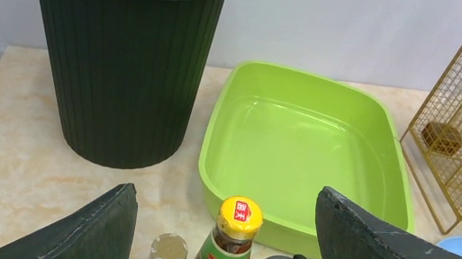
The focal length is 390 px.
**Question:** On screen, must the yellow-capped sauce bottle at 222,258 move down or up to reach the gold cap at 240,217?
**Answer:** up

**Question:** Can you tell me if the gold cap at 240,217 is narrow enough for a gripper that opens to 0.8in? Answer yes or no.
**Answer:** no

